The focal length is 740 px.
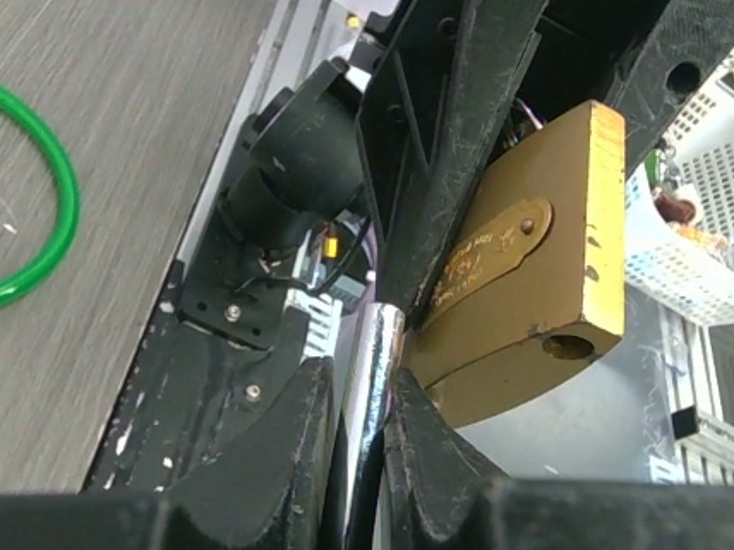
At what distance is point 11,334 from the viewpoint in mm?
412

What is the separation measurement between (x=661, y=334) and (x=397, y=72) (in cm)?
68.4

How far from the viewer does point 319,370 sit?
130mm

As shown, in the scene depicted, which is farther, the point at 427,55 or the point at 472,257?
the point at 427,55

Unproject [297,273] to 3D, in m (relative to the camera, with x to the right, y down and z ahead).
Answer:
(-0.051, -0.001, 0.545)

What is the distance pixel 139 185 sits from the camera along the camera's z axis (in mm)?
509

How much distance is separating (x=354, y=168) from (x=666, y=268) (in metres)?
0.440

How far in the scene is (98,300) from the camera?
45.3 cm

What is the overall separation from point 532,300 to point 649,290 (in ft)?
2.390

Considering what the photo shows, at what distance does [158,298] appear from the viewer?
481 millimetres

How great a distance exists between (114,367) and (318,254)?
188 mm

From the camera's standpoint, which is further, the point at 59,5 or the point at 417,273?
the point at 59,5

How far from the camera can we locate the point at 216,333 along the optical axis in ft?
1.593

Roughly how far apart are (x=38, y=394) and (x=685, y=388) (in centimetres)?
63.4

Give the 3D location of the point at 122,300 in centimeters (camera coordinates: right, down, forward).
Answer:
(-15.3, 1.6, 46.1)

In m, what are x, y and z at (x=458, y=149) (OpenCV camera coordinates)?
(0.019, -0.026, 0.157)

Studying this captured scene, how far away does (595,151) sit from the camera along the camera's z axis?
136mm

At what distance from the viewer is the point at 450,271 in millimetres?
156

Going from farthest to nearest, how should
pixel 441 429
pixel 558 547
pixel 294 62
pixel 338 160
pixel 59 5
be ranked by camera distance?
pixel 294 62
pixel 59 5
pixel 338 160
pixel 441 429
pixel 558 547

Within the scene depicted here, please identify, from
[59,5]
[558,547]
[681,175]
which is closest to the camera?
[558,547]

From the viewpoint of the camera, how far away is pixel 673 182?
954mm

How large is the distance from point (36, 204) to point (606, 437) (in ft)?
1.644

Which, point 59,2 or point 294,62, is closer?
point 59,2
